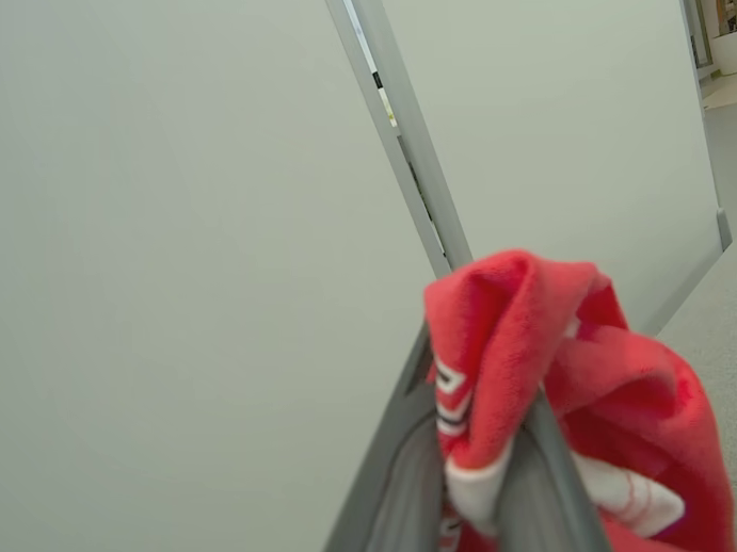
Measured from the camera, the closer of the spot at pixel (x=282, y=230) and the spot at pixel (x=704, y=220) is the spot at pixel (x=282, y=230).
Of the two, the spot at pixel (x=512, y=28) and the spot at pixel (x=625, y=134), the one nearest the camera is the spot at pixel (x=512, y=28).
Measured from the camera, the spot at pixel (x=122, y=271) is 59 centimeters away.
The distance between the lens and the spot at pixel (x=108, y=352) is 59 centimeters.
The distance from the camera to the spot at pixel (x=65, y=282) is 57 centimeters.
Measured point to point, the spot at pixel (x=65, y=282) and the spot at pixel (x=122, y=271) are 5 centimeters apart.
